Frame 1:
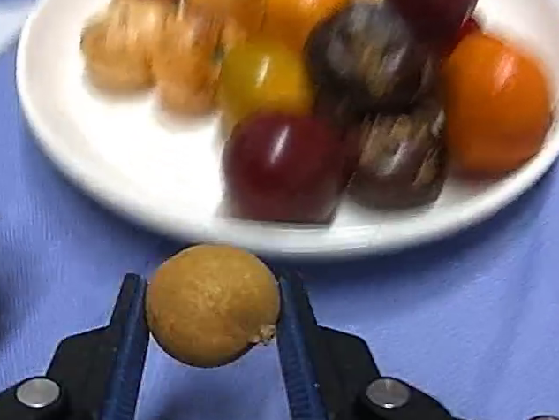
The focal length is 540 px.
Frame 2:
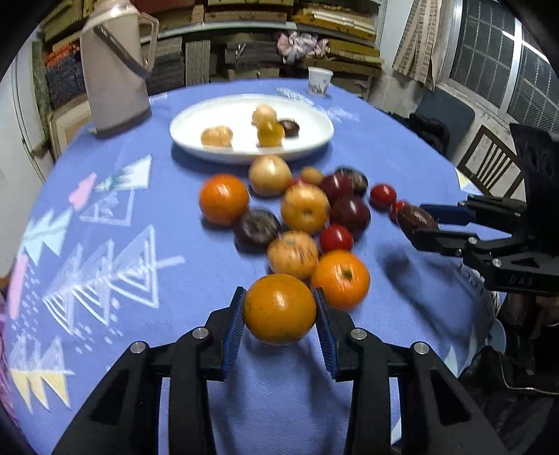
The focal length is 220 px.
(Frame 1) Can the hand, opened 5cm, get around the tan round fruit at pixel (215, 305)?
yes
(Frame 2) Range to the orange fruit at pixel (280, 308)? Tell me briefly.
It's roughly 9.4cm from the lens.
